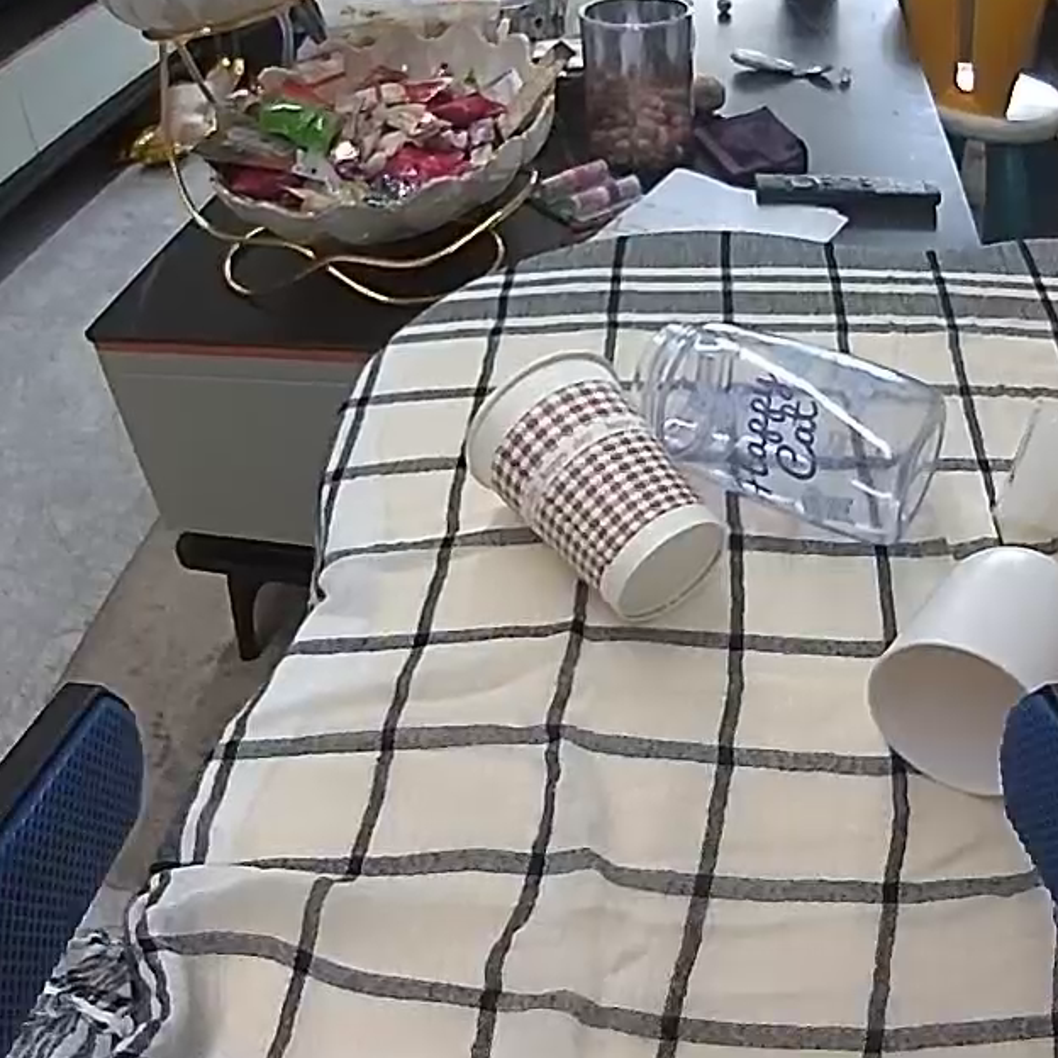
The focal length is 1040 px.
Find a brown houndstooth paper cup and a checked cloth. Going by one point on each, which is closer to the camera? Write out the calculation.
Brown houndstooth paper cup: pixel (560, 443), depth: about 39.1 cm
Checked cloth: pixel (568, 1048), depth: about 26.1 cm
Compare the depths: 26.1 < 39.1
Closer to the camera: checked cloth
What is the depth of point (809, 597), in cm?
40.0
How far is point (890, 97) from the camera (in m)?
1.041
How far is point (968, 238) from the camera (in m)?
0.781
